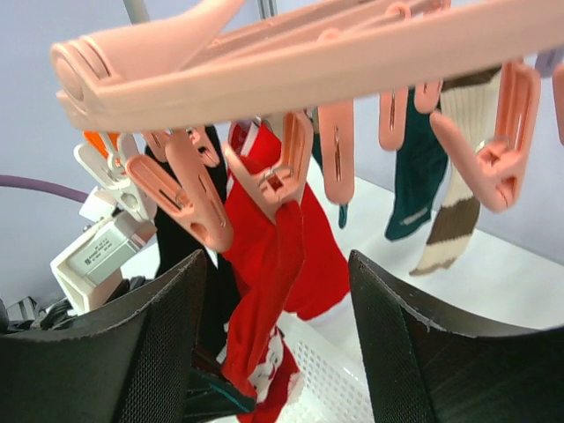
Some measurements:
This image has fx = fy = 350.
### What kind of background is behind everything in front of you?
It's a plain, pale background that looks like an indoor space.

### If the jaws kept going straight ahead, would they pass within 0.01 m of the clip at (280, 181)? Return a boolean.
false

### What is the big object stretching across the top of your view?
A pink hanging drying rack with clips

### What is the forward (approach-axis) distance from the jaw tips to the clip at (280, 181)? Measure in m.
0.027 m

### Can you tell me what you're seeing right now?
I see a pink clip hanger with red, black, dark green and beige fabric items hanging down, and my two dark gripper fingers at the bottom of the view.

